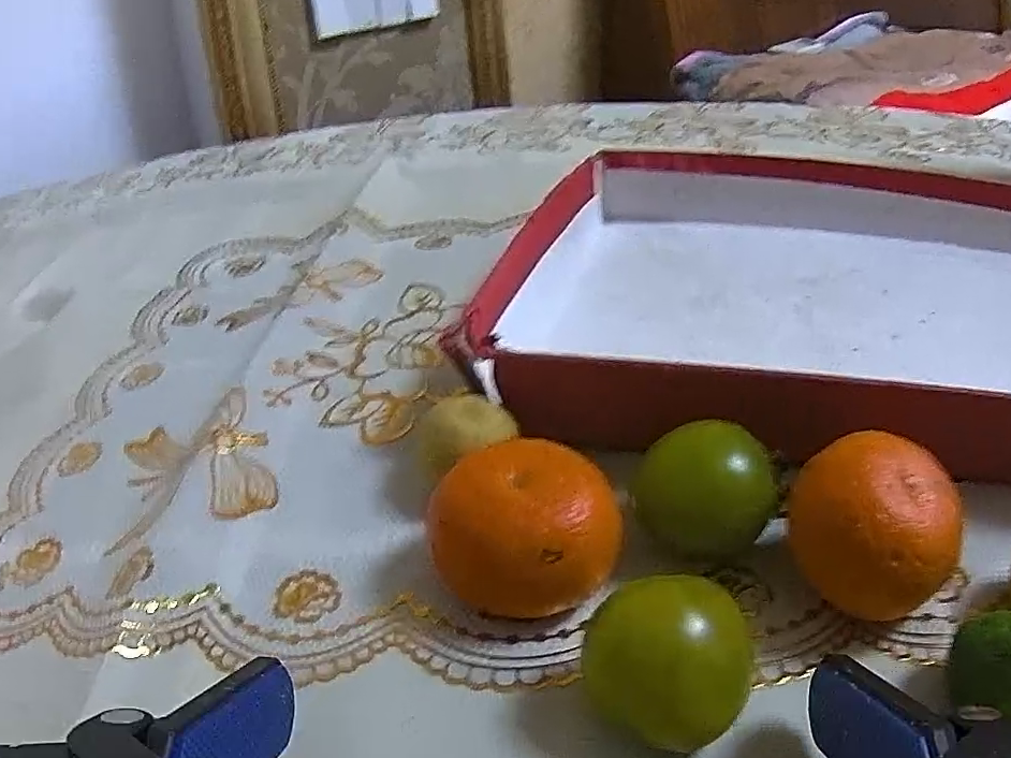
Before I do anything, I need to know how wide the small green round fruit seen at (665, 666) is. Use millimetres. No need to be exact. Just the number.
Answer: 34
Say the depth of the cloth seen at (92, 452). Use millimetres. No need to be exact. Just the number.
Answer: 249
